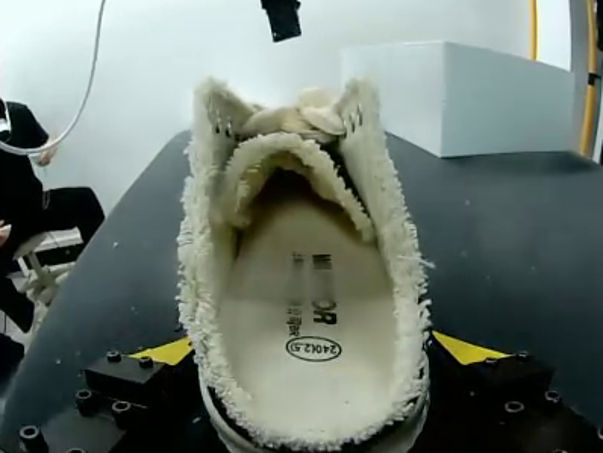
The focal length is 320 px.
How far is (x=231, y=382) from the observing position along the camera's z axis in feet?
0.24

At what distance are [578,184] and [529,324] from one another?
10.94 inches

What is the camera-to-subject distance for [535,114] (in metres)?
0.35

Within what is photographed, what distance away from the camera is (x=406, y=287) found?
90 millimetres

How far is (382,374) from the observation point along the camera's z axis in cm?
7.9

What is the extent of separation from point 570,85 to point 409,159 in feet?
1.09

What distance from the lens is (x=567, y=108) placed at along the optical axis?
1.158 feet

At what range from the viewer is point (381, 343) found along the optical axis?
9.0 centimetres

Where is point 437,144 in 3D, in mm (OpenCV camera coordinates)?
(162, -99, 353)

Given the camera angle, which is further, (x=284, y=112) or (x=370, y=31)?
(x=370, y=31)

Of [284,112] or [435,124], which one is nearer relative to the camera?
[284,112]

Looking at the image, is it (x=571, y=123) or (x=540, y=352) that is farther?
(x=571, y=123)

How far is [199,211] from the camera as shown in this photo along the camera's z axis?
103mm

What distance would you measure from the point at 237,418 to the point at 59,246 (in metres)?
2.02

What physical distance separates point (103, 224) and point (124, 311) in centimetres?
14.1

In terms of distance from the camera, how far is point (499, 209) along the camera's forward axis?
8.98 inches

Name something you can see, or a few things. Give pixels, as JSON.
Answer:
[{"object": "cream insole", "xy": [312, 306]}]

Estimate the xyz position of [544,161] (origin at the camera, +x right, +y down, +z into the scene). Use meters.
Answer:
(0.330, -0.090, 0.339)
